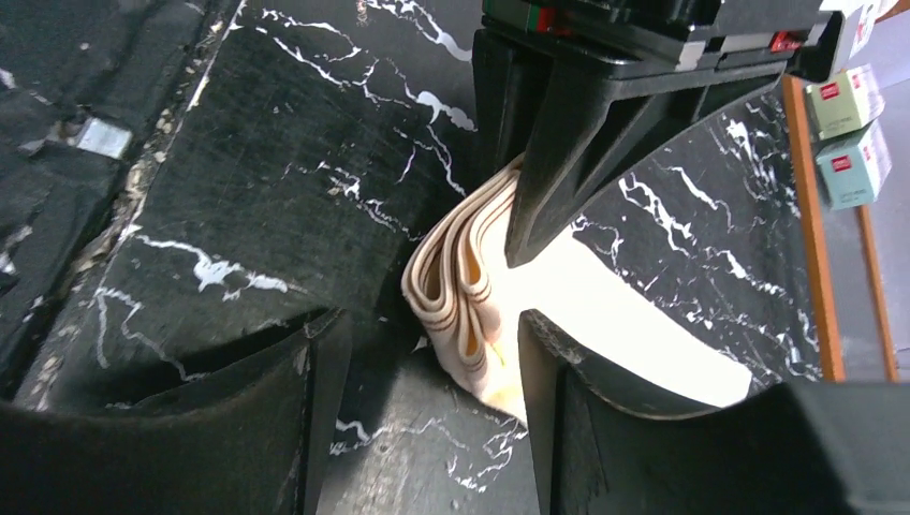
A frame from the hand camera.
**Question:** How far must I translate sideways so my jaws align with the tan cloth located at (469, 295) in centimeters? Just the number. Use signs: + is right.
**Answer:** 1.2

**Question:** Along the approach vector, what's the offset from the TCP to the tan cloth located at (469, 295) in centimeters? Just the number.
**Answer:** 0.8

